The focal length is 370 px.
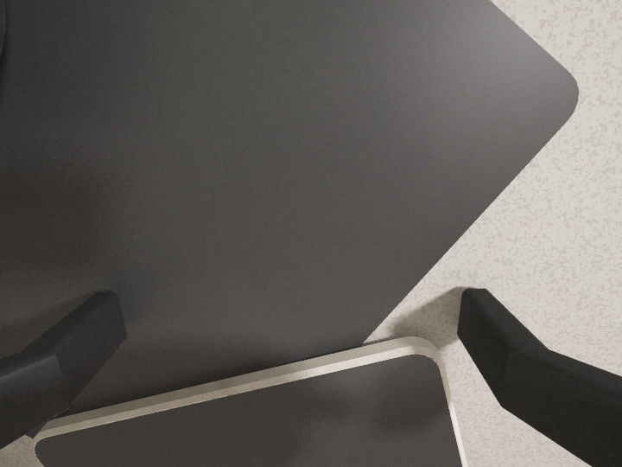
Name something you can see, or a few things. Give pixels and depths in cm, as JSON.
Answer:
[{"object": "phone", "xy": [280, 418], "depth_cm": 12.8}]

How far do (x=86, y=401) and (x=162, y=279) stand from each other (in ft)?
0.206

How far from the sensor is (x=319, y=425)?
0.421 feet

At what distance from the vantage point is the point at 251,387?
12.4 centimetres

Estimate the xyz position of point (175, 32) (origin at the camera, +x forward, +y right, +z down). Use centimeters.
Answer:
(9.4, -3.4, -5.1)

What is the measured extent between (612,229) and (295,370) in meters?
0.106

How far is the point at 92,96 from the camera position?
100 mm

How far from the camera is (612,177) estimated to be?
10.5 centimetres

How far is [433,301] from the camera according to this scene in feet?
0.395

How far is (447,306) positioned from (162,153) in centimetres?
10.0

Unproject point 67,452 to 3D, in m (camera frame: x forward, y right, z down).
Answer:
(0.137, -0.090, 0.081)

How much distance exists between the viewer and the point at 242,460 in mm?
135

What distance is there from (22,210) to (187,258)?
51 millimetres

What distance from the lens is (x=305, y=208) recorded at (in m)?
0.110

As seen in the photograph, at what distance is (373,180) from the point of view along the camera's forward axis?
0.348 feet
